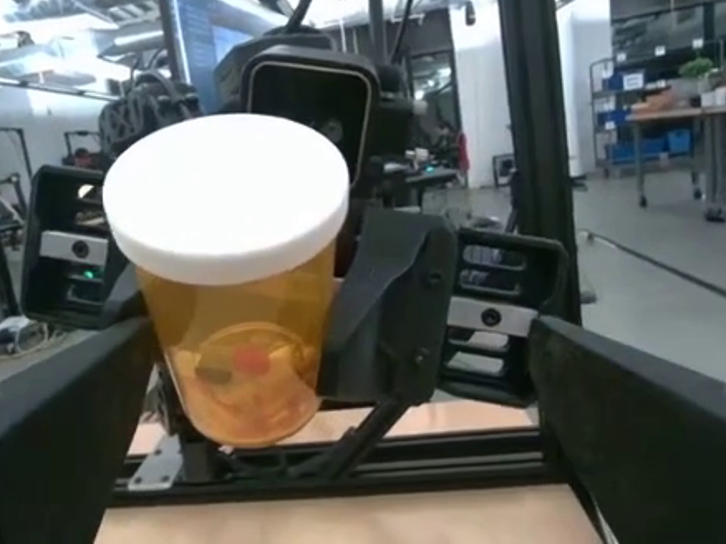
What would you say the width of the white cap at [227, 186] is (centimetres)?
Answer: 4.4 cm
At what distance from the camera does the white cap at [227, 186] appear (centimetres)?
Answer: 10.1 cm
